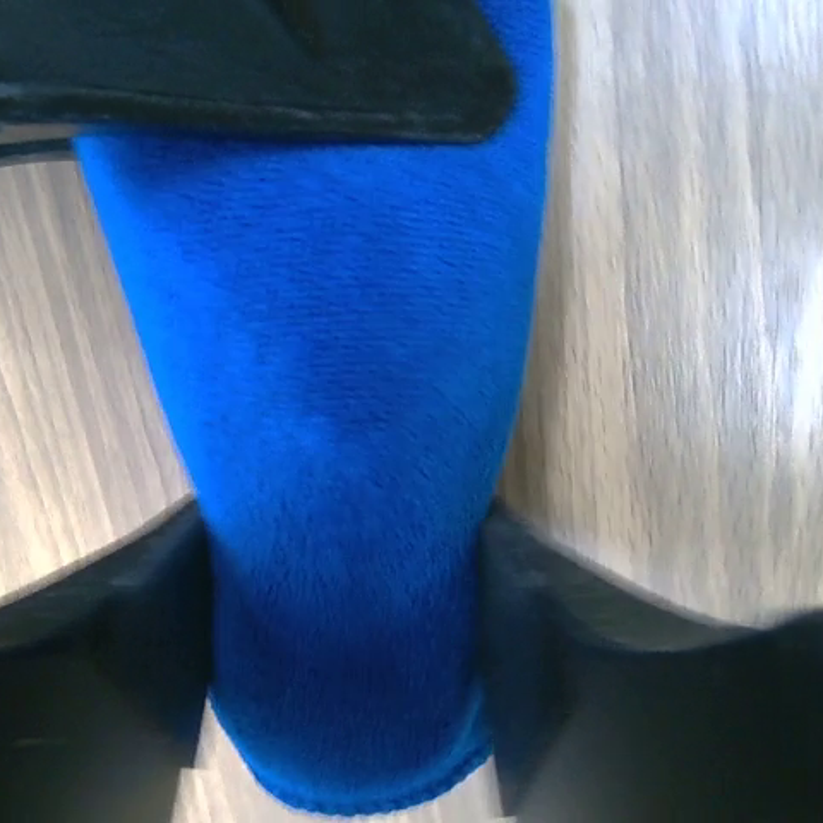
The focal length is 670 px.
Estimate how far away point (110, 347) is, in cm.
17.7
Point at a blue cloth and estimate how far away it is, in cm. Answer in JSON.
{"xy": [331, 299], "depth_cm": 9.9}
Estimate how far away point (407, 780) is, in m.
0.115
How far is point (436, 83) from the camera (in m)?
0.098
